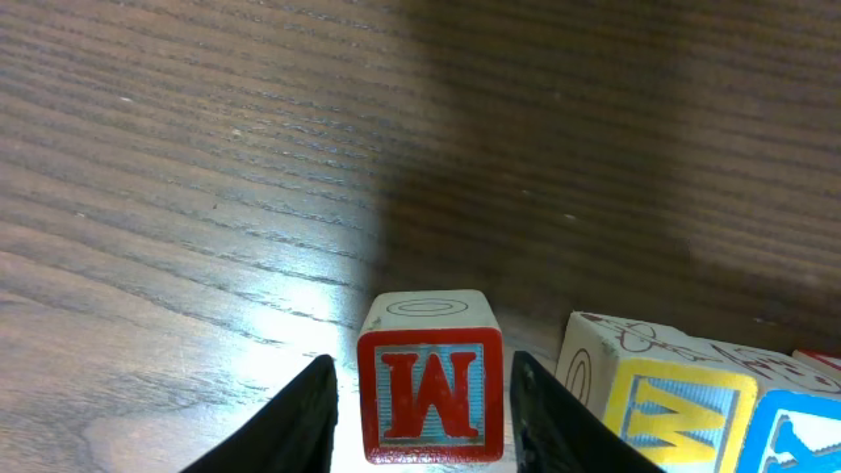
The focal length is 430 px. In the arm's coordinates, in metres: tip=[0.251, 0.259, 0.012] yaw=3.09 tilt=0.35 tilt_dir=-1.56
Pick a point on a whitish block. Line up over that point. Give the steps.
Whitish block: at (649, 379)
Spot straight below the gripper: (415, 391)
Offset right in the picture ≈ 0.049 m
Offset up in the picture ≈ 0.007 m
Picture right, in the arm's axes = (cos(yaw), sin(yaw)) = (cos(3.09), sin(3.09)) = (-0.999, 0.052)
Picture up, in the arm's axes = (-sin(yaw), cos(yaw)) = (-0.052, -0.999)
Move = offset right × picture right + offset up × picture up = 0.049 × (-0.999, 0.052) + 0.007 × (-0.052, -0.999) = (-0.049, -0.004) m
New position = tip + move = (0.251, 0.259) + (-0.049, -0.004) = (0.202, 0.255) m
Length of the move = √((-0.049)² + (-0.004)²) = 0.049 m
Lined up before moving (within 0.02 m)? 0.049 ≥ 0.02, so no
